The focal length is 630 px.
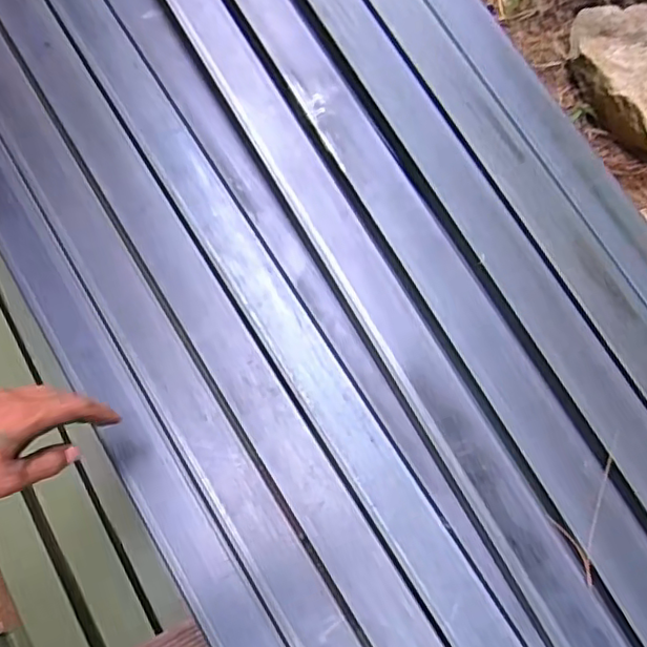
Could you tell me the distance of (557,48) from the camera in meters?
1.119

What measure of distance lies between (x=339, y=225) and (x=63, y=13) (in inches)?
17.29

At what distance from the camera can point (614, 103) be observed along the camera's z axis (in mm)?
1014

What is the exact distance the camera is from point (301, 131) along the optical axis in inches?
28.33

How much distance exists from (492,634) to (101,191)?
60.8 cm

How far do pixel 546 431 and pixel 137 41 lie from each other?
0.641m

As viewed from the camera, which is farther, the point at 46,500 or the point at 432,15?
the point at 432,15

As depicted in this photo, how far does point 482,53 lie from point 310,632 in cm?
65.6

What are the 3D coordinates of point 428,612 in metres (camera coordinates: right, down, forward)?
(0.097, 0.268, 0.561)

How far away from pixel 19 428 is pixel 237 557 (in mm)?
233

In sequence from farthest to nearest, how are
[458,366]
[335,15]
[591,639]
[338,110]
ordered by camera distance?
[335,15]
[338,110]
[458,366]
[591,639]

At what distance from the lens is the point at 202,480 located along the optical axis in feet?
1.983

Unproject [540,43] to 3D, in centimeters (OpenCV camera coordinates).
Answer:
(38.0, -48.6, 113.3)

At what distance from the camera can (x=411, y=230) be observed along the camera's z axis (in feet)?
2.079

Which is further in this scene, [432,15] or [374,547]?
[432,15]

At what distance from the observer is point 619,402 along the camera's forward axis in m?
0.593

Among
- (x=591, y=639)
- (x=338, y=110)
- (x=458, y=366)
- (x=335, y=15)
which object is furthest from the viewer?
(x=335, y=15)

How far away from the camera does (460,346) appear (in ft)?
2.026

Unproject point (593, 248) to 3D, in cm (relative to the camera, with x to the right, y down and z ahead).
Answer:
(28.9, -7.9, 67.3)

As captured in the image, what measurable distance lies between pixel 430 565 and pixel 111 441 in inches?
13.06

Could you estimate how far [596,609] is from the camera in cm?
52.6

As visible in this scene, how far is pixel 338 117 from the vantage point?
715 millimetres

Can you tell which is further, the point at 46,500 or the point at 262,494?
the point at 46,500
